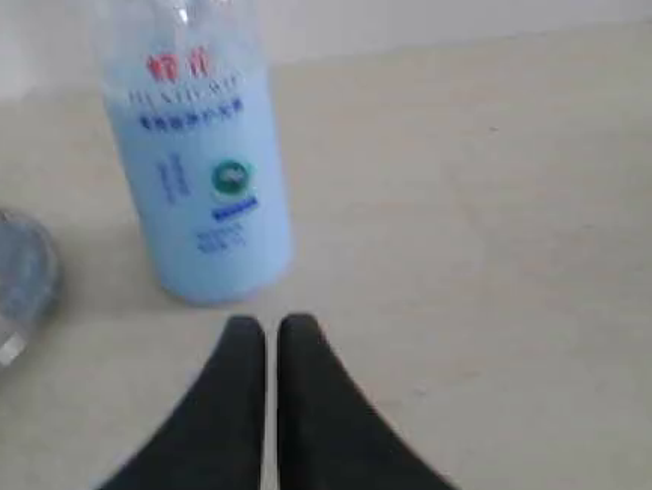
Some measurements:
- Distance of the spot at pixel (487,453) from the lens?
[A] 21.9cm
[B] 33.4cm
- B
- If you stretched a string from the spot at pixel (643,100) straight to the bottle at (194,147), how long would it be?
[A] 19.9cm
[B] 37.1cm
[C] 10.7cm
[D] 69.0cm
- B
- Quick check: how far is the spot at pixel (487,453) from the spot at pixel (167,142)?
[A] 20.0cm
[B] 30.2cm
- A
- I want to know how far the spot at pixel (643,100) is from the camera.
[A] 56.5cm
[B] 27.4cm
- A
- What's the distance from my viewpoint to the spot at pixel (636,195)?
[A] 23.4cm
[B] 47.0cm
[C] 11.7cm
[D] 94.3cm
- B
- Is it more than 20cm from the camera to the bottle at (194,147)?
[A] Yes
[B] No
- A
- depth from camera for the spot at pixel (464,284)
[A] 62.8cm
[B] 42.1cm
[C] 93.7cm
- B
